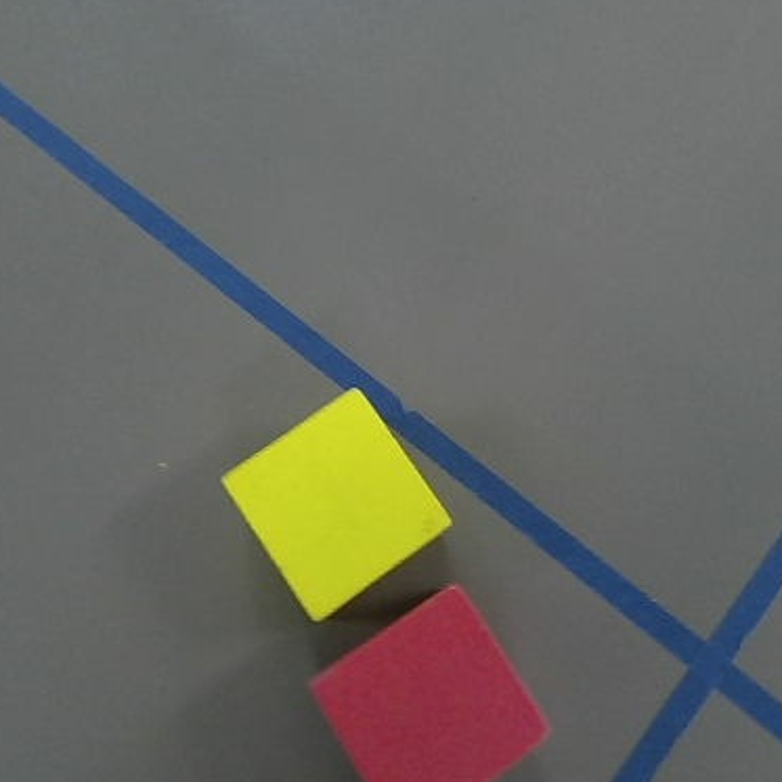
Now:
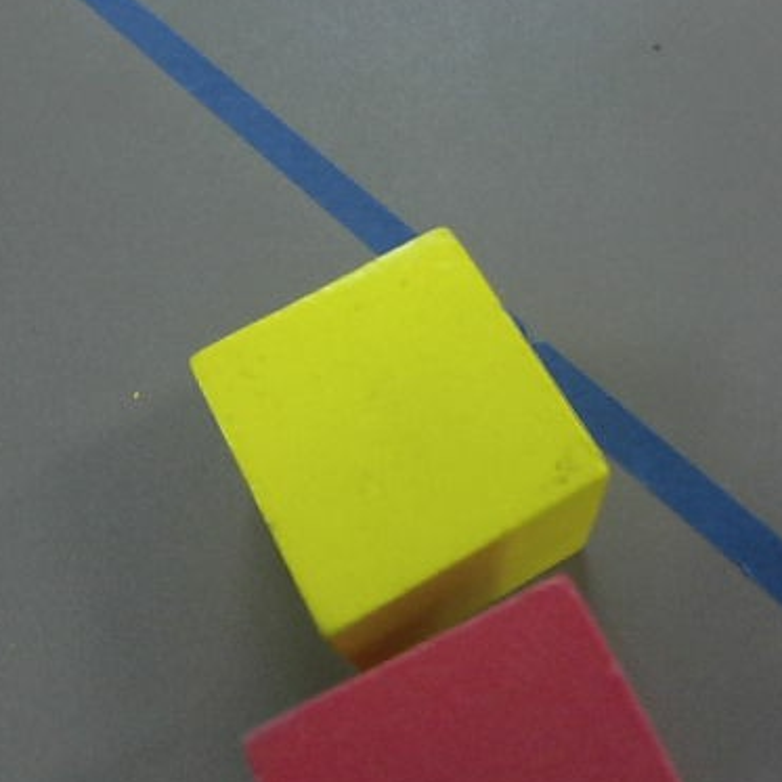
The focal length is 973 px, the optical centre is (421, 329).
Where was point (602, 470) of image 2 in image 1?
[448, 522]
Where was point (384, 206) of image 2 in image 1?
[305, 323]
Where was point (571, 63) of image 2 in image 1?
[417, 211]
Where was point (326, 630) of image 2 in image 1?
[315, 618]
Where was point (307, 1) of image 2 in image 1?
[233, 166]
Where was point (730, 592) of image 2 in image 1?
[523, 551]
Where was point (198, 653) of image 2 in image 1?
[228, 618]
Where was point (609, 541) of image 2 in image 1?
[456, 529]
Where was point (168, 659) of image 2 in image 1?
[211, 623]
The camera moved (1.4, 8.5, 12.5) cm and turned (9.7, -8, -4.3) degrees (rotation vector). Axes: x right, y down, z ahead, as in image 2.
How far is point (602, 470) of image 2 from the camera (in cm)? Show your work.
In image 1: (448, 522)
Lens distortion: small
Corrected for the turn = (448, 522) rotated by (-9.7, 8, 4.3) degrees = (568, 712)
Shift in y = 712 - 470 = 242 px
Pixels from centre = 712 - 329 = 383 px
Depth = (focal length · move down - pixels from centre · move ahead) / shift = (973 · 8.5 - 383 · 12.5) / 242 = (8270.5 - 4787.5) / 242 = 3483 / 242 = 14.4 cm
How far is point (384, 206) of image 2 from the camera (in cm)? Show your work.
In image 1: (305, 323)
Lens distortion: small
Corrected for the turn = (305, 323) rotated by (-9.7, 8, 4.3) degrees = (436, 485)
Shift in y = 485 - 206 = 279 px
Pixels from centre = 485 - 329 = 156 px
Depth = (focal length · move down - pixels from centre · move ahead) / shift = (973 · 8.5 - 156 · 12.5) / 279 = (8270.5 - 1950) / 279 = 6320.5 / 279 = 22.7 cm
